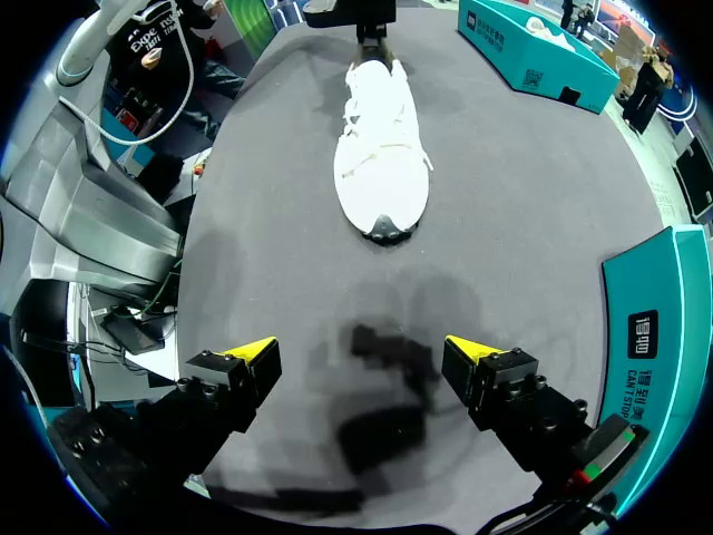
Guess how far the spot at pixel <210, 260> is from the lens.
Options: 16.1 cm | 95.5 cm | 52.7 cm | 29.1 cm
Answer:
29.1 cm
Which lies at the greater depth: the spot at pixel <368, 80> or the spot at pixel <467, 183>?
Options: the spot at pixel <368, 80> | the spot at pixel <467, 183>
Answer:
the spot at pixel <467, 183>
What's the camera's distance to the spot at pixel <364, 122>?
Options: 14.0 cm | 21.6 cm
Answer:
21.6 cm
Estimate the camera's range to the spot at pixel <488, 343>.
Options: 20.9 cm | 11.5 cm | 37.7 cm
Answer:
20.9 cm
Distance of the spot at pixel <406, 242> from the lens?
Options: 18.0 cm | 12.7 cm | 25.4 cm
Answer:
25.4 cm
From the camera, how far is the spot at pixel <520, 149>?
Options: 26.6 cm | 43.3 cm | 16.3 cm | 10.0 cm
Answer:
26.6 cm
